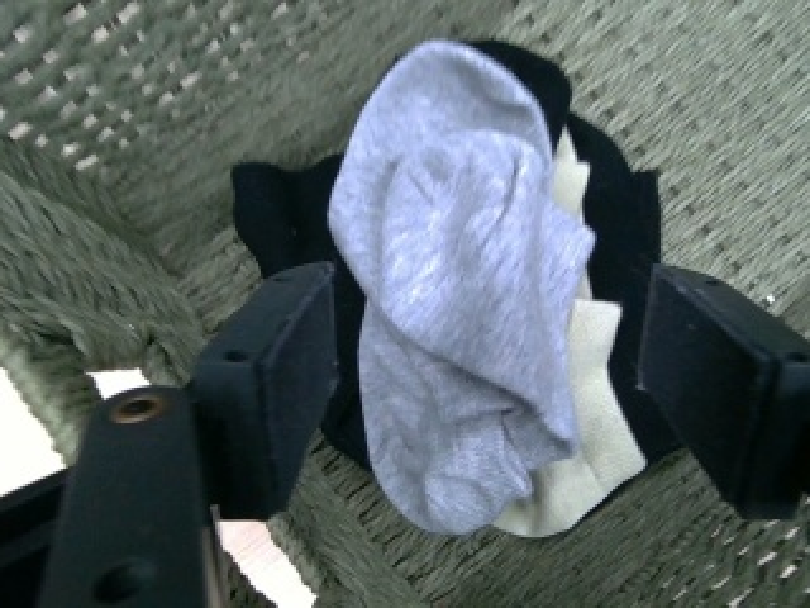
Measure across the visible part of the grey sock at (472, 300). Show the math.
Real size ≈ 14.3 cm
Edge pixels: (428, 41), (508, 506)
Size in the image = √((508 - 428)² + (506 - 41)²) = 472 px
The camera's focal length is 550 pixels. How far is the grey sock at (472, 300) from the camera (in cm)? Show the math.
Depth = focal length · real size / size in the image = 550 · 14.3 / 472 = 16.7 cm
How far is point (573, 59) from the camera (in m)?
0.23
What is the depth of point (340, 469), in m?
0.21
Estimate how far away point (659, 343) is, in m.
0.10
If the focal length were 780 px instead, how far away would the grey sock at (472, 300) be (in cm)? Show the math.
Depth = focal length · real size / size in the image = 780 · 14.3 / 472 = 23.6 cm
